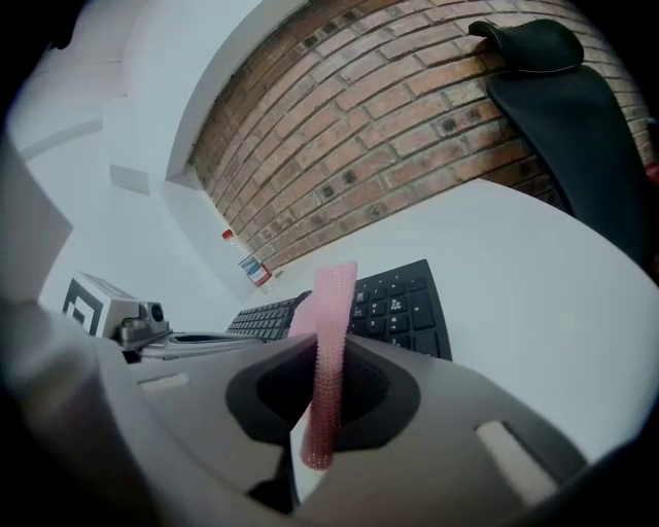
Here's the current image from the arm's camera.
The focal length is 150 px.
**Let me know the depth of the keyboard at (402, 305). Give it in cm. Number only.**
12.2

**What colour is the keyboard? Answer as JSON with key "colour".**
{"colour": "black"}

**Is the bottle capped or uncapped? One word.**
Capped

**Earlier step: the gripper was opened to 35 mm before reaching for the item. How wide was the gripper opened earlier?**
The gripper was opened to 35 mm.

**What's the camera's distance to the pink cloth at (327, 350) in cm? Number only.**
8.2

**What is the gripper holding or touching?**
The gripper is holding a strip of pink, cloth-like material.

